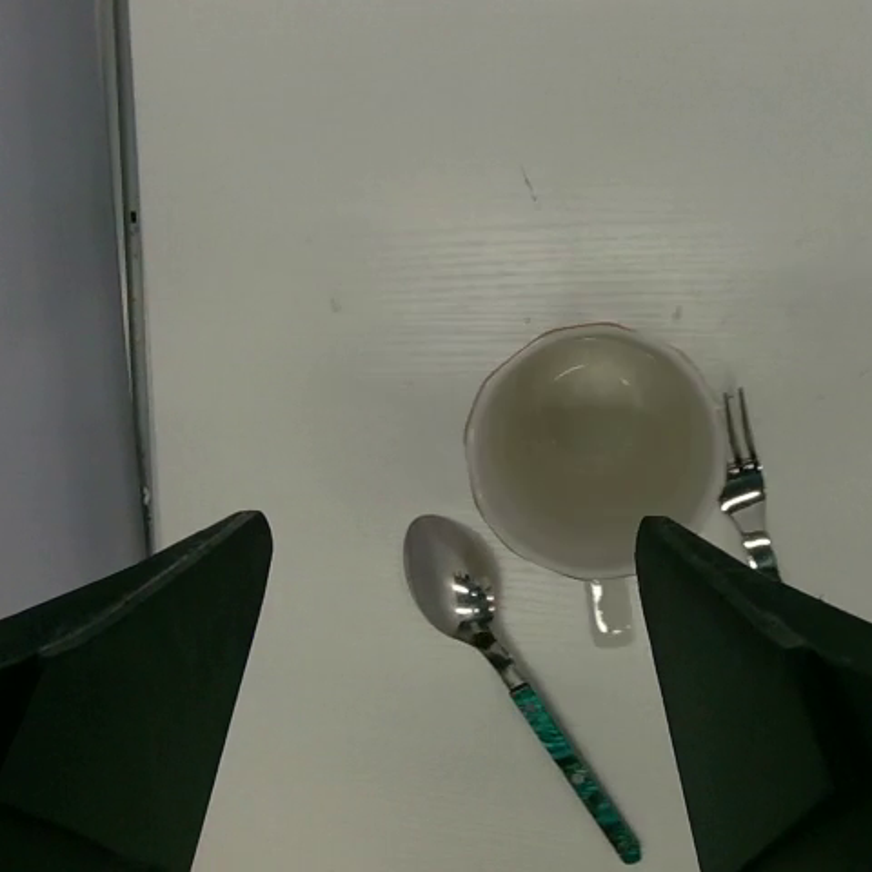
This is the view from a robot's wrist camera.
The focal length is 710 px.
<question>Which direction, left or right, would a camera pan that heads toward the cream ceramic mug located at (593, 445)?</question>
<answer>right</answer>
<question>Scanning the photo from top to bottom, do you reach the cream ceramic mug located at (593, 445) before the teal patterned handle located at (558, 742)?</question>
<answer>yes</answer>
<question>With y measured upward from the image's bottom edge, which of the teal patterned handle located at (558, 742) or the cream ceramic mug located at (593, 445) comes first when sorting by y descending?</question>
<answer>the cream ceramic mug</answer>
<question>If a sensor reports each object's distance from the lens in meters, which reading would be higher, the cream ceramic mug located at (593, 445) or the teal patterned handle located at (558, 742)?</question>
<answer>the teal patterned handle</answer>
